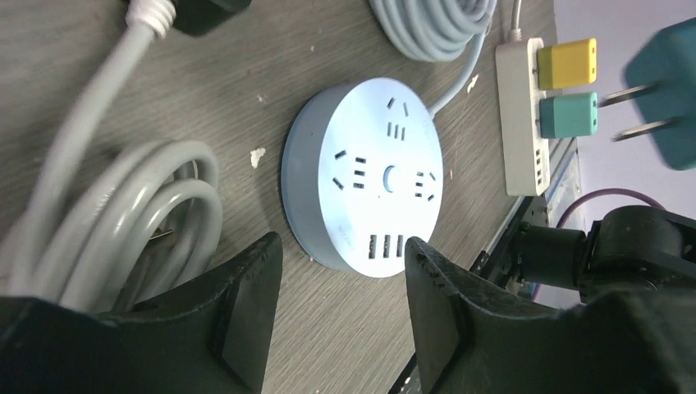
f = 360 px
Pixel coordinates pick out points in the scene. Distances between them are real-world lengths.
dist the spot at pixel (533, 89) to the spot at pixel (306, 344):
31.4 cm.
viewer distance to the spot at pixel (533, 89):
34.4 cm.
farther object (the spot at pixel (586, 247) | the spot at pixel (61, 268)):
The spot at pixel (586, 247).
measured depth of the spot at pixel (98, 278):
8.5 cm.
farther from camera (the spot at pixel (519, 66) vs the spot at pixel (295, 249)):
The spot at pixel (519, 66).
